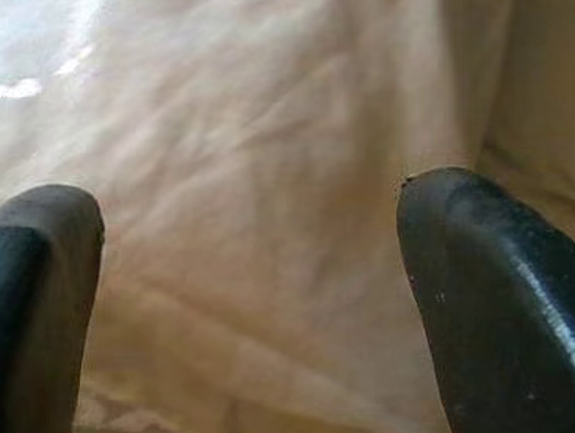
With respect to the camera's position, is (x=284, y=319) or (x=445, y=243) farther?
(x=284, y=319)

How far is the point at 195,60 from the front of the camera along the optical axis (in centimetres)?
19.1

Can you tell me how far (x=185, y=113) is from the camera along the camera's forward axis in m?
0.18

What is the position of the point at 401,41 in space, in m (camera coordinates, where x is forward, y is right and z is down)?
(0.196, 0.034, -0.052)

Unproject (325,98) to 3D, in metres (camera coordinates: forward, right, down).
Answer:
(0.185, 0.010, -0.034)

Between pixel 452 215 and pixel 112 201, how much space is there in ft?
0.36

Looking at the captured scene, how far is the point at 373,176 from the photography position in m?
0.18

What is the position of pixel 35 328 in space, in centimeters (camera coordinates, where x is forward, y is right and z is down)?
(6.2, -2.6, 1.1)

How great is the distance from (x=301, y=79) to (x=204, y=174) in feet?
0.14

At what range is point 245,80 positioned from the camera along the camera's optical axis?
186 millimetres

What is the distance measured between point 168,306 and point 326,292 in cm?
4.3

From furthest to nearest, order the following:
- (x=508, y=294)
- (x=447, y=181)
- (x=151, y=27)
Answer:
1. (x=151, y=27)
2. (x=447, y=181)
3. (x=508, y=294)

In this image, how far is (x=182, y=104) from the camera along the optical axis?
183 mm

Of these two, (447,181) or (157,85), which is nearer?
(447,181)

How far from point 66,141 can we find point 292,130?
65 millimetres

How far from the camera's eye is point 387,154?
0.18m

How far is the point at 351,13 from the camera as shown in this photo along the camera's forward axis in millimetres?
198

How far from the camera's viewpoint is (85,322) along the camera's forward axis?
0.295 feet

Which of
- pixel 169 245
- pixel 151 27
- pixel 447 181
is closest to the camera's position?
pixel 447 181

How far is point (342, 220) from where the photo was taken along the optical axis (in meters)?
0.18

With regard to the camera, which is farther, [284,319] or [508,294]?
[284,319]

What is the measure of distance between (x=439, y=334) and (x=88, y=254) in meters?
0.05

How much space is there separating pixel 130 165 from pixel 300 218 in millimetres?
49
